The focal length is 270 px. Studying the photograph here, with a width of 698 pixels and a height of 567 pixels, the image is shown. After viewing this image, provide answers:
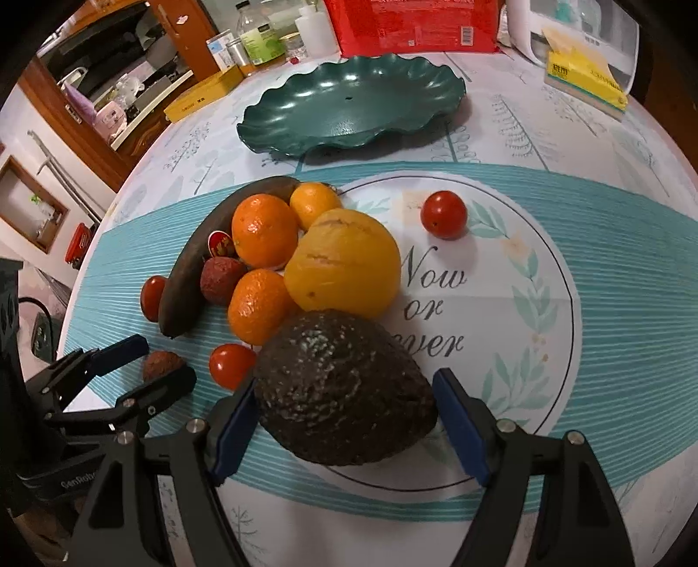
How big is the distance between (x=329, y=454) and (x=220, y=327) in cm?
11.9

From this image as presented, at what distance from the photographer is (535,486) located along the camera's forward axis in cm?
8.5

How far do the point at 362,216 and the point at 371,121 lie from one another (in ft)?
0.522

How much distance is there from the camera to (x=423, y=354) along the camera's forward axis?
0.127m

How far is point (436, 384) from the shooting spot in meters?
0.102

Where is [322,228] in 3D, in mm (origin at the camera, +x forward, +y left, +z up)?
(106, 11, 29)

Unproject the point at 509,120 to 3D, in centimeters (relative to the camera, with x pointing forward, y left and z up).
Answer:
(18.2, -15.6, 17.6)

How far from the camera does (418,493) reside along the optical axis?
0.331 feet

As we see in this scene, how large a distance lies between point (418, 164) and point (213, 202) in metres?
0.186

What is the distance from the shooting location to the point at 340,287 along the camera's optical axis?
0.104 m

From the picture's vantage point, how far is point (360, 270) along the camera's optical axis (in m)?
0.103

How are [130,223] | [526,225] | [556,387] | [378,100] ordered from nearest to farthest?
[556,387] < [526,225] < [378,100] < [130,223]

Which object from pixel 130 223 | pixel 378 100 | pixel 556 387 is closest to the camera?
pixel 556 387

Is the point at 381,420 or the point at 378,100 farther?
the point at 378,100

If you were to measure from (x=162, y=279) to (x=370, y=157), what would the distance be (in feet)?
0.619

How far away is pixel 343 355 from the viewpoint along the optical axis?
0.276 feet

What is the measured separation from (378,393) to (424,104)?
25.3cm

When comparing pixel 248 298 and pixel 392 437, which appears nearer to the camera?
pixel 392 437

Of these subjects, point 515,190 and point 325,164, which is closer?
point 515,190

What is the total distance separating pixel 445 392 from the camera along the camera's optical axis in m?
0.094

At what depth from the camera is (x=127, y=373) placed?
171 mm

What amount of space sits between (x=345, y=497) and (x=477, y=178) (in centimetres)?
21.6

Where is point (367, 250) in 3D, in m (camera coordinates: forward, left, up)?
(0.104, -0.007, 0.019)
